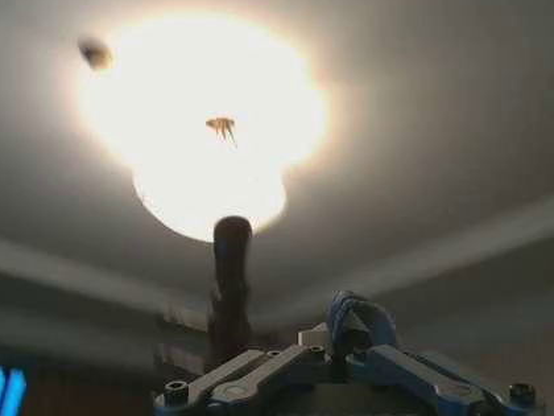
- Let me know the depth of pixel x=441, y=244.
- 10.3 feet
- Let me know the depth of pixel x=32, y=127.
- 7.7 feet
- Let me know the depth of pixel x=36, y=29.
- 6.1 feet
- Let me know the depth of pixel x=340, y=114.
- 7.2 feet
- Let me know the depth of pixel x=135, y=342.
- 15.4 feet
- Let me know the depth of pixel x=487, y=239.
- 9.5 feet
